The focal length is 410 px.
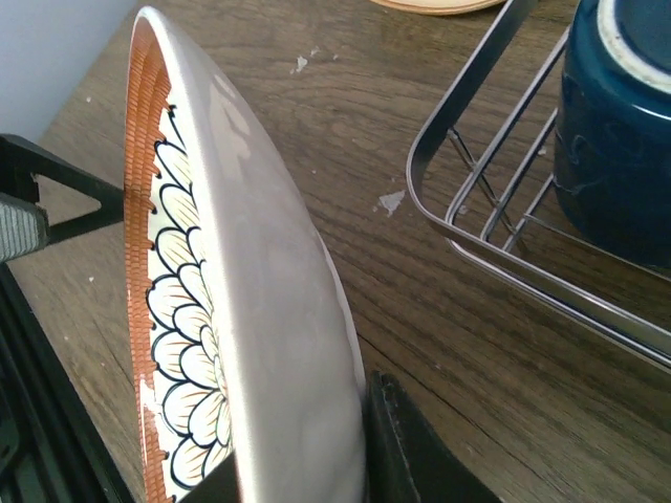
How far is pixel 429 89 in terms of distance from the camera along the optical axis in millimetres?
272

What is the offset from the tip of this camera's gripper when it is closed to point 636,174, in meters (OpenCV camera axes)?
(0.087, -0.057, 0.023)

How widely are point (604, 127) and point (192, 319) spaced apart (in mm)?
181

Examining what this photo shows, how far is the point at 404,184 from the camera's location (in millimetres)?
257

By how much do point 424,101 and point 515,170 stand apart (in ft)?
0.27

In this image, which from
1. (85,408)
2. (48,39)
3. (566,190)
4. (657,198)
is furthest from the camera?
(48,39)

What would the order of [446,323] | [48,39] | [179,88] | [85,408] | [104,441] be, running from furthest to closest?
[48,39], [85,408], [104,441], [446,323], [179,88]

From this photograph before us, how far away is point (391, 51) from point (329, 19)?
0.267 ft

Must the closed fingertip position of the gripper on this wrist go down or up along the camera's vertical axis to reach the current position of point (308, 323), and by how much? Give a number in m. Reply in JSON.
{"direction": "up", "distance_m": 0.021}

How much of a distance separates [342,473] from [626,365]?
166 millimetres

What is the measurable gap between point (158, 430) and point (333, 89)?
255mm

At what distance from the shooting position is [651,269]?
0.18m

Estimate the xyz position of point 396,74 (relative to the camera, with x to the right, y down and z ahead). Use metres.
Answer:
(0.045, -0.125, 0.289)

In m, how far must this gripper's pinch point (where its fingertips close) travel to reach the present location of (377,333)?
0.14

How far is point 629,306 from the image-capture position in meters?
0.18

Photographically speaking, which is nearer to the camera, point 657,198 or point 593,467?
point 657,198

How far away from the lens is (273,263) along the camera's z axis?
0.07 m

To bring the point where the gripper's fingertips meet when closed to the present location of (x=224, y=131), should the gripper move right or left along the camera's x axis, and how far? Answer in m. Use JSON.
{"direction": "left", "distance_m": 0.021}

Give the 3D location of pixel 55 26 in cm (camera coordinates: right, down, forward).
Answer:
(-36.8, -29.8, 53.6)

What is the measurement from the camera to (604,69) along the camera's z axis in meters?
0.11

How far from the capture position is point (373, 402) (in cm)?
7.6

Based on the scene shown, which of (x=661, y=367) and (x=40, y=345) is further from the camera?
(x=40, y=345)

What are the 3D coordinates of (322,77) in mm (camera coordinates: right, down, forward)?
(-9, -139, 324)

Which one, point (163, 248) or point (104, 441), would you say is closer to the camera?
point (163, 248)

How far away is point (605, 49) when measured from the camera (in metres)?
0.11

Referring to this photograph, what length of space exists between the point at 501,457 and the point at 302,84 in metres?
0.29

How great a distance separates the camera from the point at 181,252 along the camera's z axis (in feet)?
0.62
